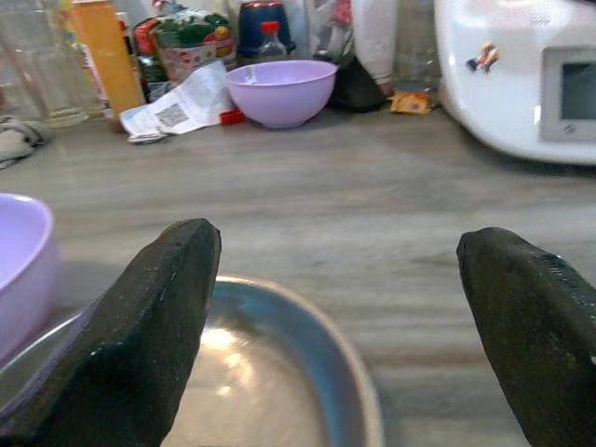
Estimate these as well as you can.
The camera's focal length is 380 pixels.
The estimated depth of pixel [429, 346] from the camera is 0.19 metres.
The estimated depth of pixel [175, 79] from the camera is 0.53 metres.
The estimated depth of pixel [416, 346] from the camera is 0.19 metres.
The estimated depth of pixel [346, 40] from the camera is 0.55 metres.
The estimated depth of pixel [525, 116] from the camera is 0.33 metres.
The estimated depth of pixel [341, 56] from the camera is 0.54 metres.
